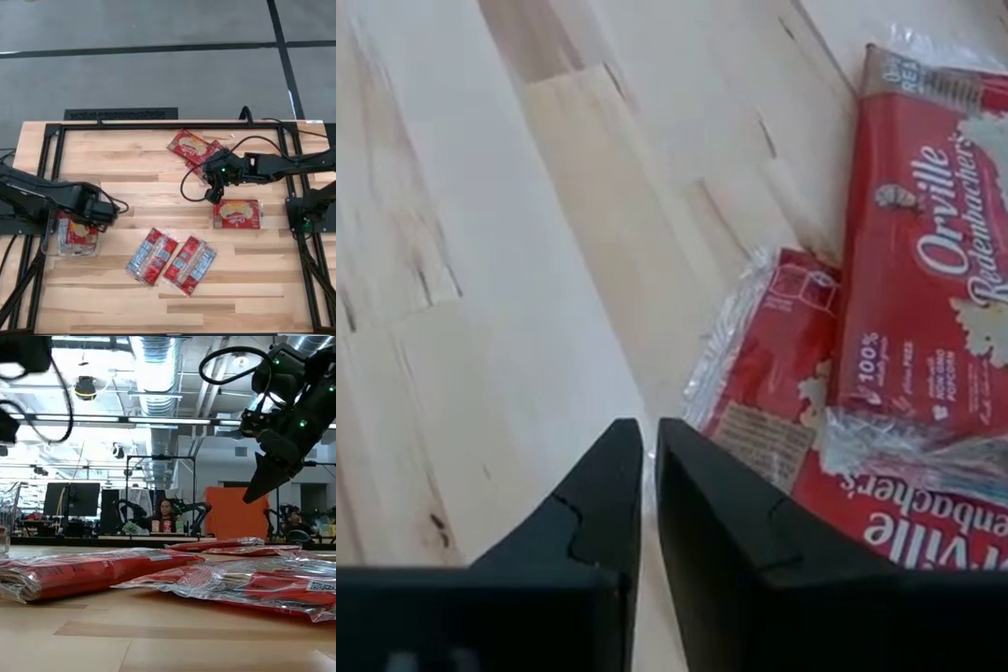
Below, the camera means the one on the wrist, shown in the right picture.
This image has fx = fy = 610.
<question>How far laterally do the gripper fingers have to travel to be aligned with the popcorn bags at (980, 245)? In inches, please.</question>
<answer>4.8 inches right</answer>
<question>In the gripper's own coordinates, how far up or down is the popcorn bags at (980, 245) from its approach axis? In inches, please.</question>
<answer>0.6 inches up</answer>
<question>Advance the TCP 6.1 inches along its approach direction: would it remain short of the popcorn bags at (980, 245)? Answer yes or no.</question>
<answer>no</answer>
